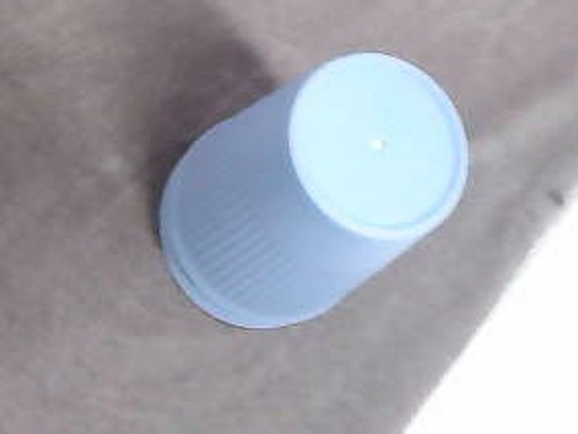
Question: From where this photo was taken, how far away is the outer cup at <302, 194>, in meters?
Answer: The outer cup at <302, 194> sits about 0.26 meters away.

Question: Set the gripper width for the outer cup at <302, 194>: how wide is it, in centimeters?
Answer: Something like 6 centimeters.

